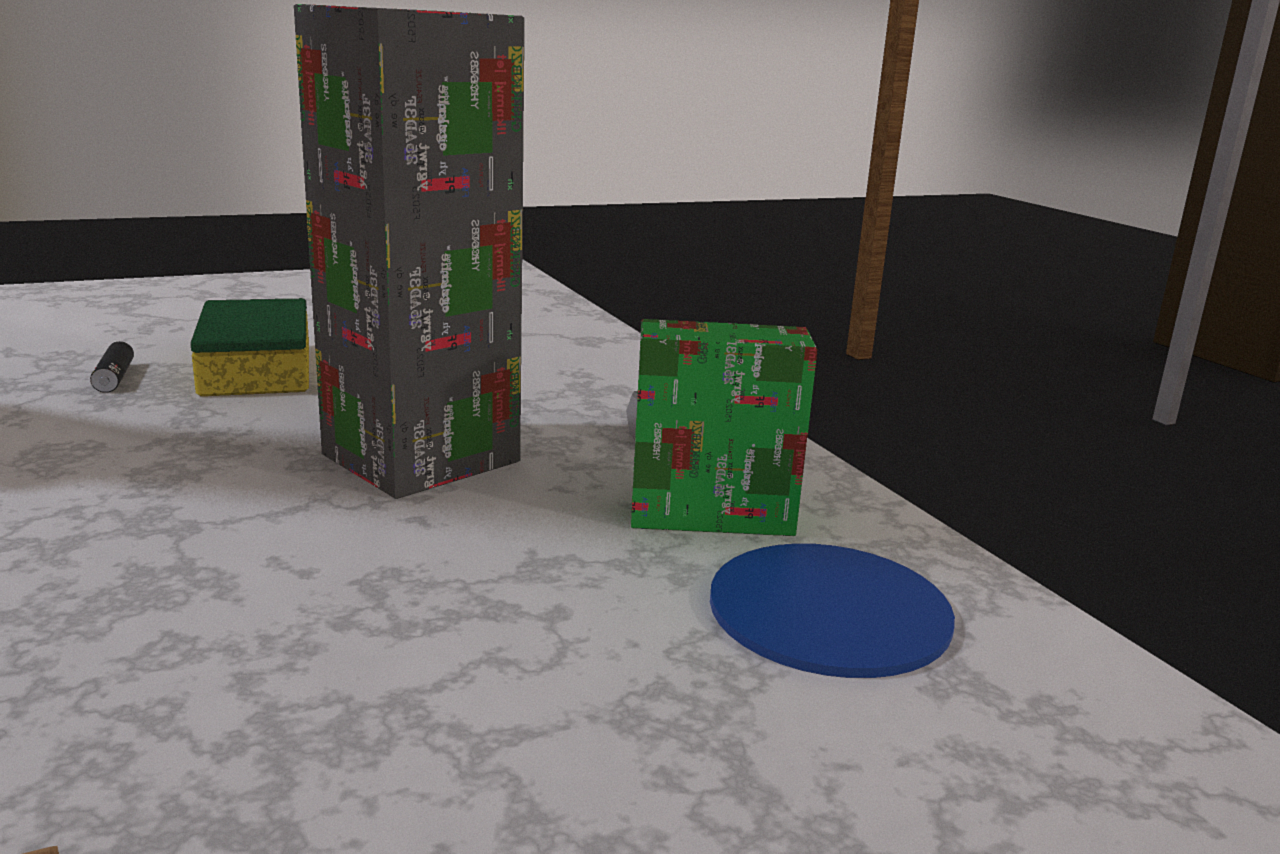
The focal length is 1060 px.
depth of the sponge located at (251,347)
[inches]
22.6 inches
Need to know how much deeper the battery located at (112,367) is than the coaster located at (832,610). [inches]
7.3 inches
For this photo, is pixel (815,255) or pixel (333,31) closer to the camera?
pixel (333,31)
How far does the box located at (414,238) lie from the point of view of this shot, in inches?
17.2 inches
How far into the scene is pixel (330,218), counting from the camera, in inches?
17.9 inches
